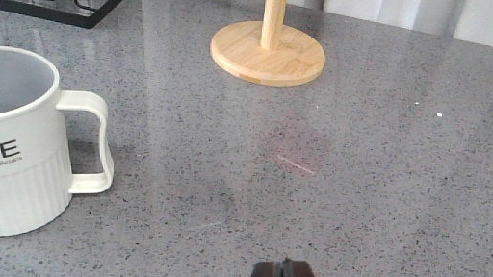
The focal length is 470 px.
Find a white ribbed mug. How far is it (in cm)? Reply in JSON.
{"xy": [25, 181], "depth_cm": 29.5}
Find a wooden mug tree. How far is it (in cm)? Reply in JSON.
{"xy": [269, 53], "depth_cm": 54.1}
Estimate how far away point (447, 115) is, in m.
0.52
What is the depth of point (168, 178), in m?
0.38
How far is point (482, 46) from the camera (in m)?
0.67
